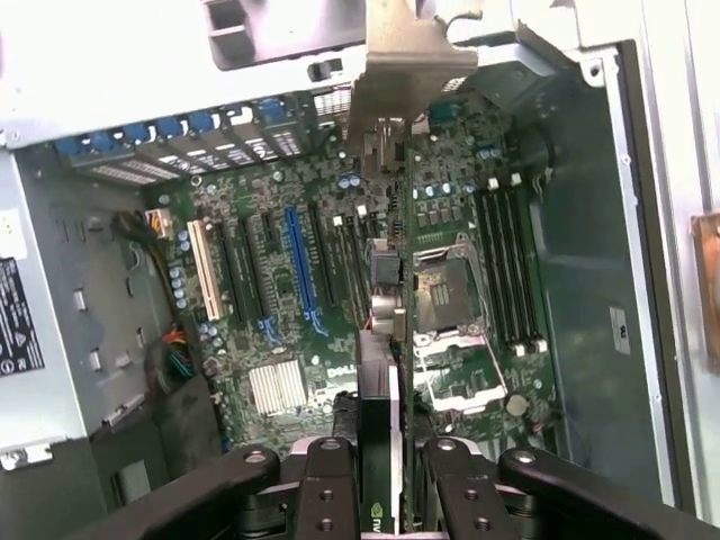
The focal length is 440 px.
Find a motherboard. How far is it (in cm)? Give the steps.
Position in the image: (268, 244)
Opposite edges: (197, 333), (534, 256)
Span in pixels = √((534 − 197)² + (333 − 256)²) = 346 px
Actual span ≈ 30.6 cm
Distance = focal length × actual span / span in pixels = 440 × 30.6 / 346 = 38.9 cm
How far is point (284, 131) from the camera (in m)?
0.289
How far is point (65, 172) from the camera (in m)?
0.277
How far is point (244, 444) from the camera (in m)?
0.401
